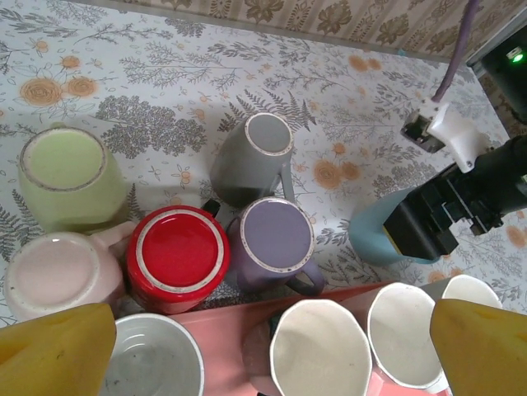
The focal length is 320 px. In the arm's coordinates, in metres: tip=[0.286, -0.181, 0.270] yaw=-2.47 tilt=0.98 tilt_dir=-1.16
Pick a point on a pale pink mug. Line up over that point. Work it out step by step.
Pale pink mug: pixel (50, 278)
Where the gripper would land: (194, 344)
Gap right in the image ≈ -0.096 m
Gap up in the image ≈ 0.038 m
Image right, in the arm's axes = (cos(yaw), sin(yaw)) = (cos(-2.47), sin(-2.47)) = (-0.783, -0.622)
Image up, in the arm's axes = (-sin(yaw), cos(yaw)) = (0.622, -0.783)
Move = gap right × image right + gap up × image up = -0.096 × (-0.783, -0.622) + 0.038 × (0.622, -0.783) = (0.099, 0.030) m
New position = tip + move = (0.286, -0.181) + (0.099, 0.030) = (0.385, -0.151) m
Distance to move = √(0.099² + 0.030²) = 0.103 m
Already lined up (within 0.02 m)? 0.103 ≥ 0.02, so no
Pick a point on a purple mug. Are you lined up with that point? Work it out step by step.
Purple mug: pixel (272, 240)
Where the gripper would land: (194, 344)
Gap right in the image ≈ 0.065 m
Gap up in the image ≈ 0.089 m
Image right, in the arm's axes = (cos(yaw), sin(yaw)) = (cos(-2.47), sin(-2.47)) = (-0.783, -0.622)
Image up, in the arm's axes = (-sin(yaw), cos(yaw)) = (0.622, -0.783)
Move = gap right × image right + gap up × image up = 0.065 × (-0.783, -0.622) + 0.089 × (0.622, -0.783) = (0.004, -0.110) m
New position = tip + move = (0.286, -0.181) + (0.004, -0.110) = (0.290, -0.291) m
Distance to move = √(0.004² + (-0.110)²) = 0.110 m
Lined up (within 0.02 m)? 0.110 ≥ 0.02, so no
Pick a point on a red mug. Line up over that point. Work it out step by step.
Red mug: pixel (179, 257)
Where the gripper would land: (194, 344)
Gap right in the image ≈ -0.015 m
Gap up in the image ≈ 0.065 m
Image right, in the arm's axes = (cos(yaw), sin(yaw)) = (cos(-2.47), sin(-2.47)) = (-0.783, -0.622)
Image up, in the arm's axes = (-sin(yaw), cos(yaw)) = (0.622, -0.783)
Move = gap right × image right + gap up × image up = -0.015 × (-0.783, -0.622) + 0.065 × (0.622, -0.783) = (0.052, -0.042) m
New position = tip + move = (0.286, -0.181) + (0.052, -0.042) = (0.338, -0.223) m
Distance to move = √(0.052² + (-0.042)²) = 0.067 m
Already lined up (within 0.02 m)? 0.067 ≥ 0.02, so no
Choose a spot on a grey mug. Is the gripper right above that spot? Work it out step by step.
Grey mug: pixel (257, 153)
Where the gripper would land: (194, 344)
Gap right in the image ≈ 0.044 m
Gap up in the image ≈ 0.167 m
Image right, in the arm's axes = (cos(yaw), sin(yaw)) = (cos(-2.47), sin(-2.47)) = (-0.783, -0.622)
Image up, in the arm's axes = (-sin(yaw), cos(yaw)) = (0.622, -0.783)
Move = gap right × image right + gap up × image up = 0.044 × (-0.783, -0.622) + 0.167 × (0.622, -0.783) = (0.069, -0.158) m
New position = tip + move = (0.286, -0.181) + (0.069, -0.158) = (0.355, -0.339) m
Distance to move = √(0.069² + (-0.158)²) = 0.172 m
Lined up (within 0.02 m)? 0.172 ≥ 0.02, so no
